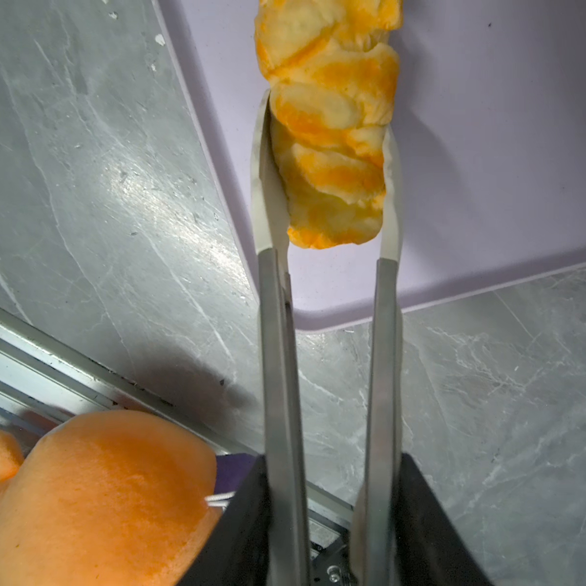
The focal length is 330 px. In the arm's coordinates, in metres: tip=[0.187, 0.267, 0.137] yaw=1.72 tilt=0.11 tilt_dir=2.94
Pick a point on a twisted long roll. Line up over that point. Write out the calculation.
Twisted long roll: at (326, 57)
Going straight down, the gripper lands at: (320, 292)
Gap right in the image ≈ 0.002 m
Gap up in the image ≈ 0.110 m
Image right, in the arm's axes = (cos(yaw), sin(yaw)) = (cos(1.72), sin(1.72)) = (-0.149, 0.989)
Image up, in the arm's axes = (-sin(yaw), cos(yaw)) = (-0.989, -0.149)
Move = gap right × image right + gap up × image up = 0.002 × (-0.149, 0.989) + 0.110 × (-0.989, -0.149) = (-0.109, -0.014) m
New position = tip + move = (0.187, 0.267) + (-0.109, -0.014) = (0.078, 0.253) m
Distance to move = √((-0.109)² + (-0.014)²) = 0.110 m
Lined up before the move (within 0.02 m)? 0.110 ≥ 0.02, so no
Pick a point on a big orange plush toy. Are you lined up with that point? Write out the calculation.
Big orange plush toy: at (99, 513)
Going straight down, the gripper lands at: (320, 292)
Gap right in the image ≈ -0.111 m
Gap up in the image ≈ -0.077 m
Image right, in the arm's axes = (cos(yaw), sin(yaw)) = (cos(1.72), sin(1.72)) = (-0.149, 0.989)
Image up, in the arm's axes = (-sin(yaw), cos(yaw)) = (-0.989, -0.149)
Move = gap right × image right + gap up × image up = -0.111 × (-0.149, 0.989) + (-0.077) × (-0.989, -0.149) = (0.093, -0.098) m
New position = tip + move = (0.187, 0.267) + (0.093, -0.098) = (0.280, 0.169) m
Distance to move = √(0.093² + (-0.098)²) = 0.135 m
Lined up (within 0.02 m)? 0.135 ≥ 0.02, so no
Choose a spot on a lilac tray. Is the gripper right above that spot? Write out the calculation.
Lilac tray: at (541, 188)
Going straight down, the gripper lands at: (320, 292)
Gap right in the image ≈ 0.130 m
Gap up in the image ≈ 0.060 m
Image right, in the arm's axes = (cos(yaw), sin(yaw)) = (cos(1.72), sin(1.72)) = (-0.149, 0.989)
Image up, in the arm's axes = (-sin(yaw), cos(yaw)) = (-0.989, -0.149)
Move = gap right × image right + gap up × image up = 0.130 × (-0.149, 0.989) + 0.060 × (-0.989, -0.149) = (-0.079, 0.120) m
New position = tip + move = (0.187, 0.267) + (-0.079, 0.120) = (0.108, 0.387) m
Distance to move = √((-0.079)² + 0.120²) = 0.144 m
Lined up (within 0.02 m)? 0.144 ≥ 0.02, so no
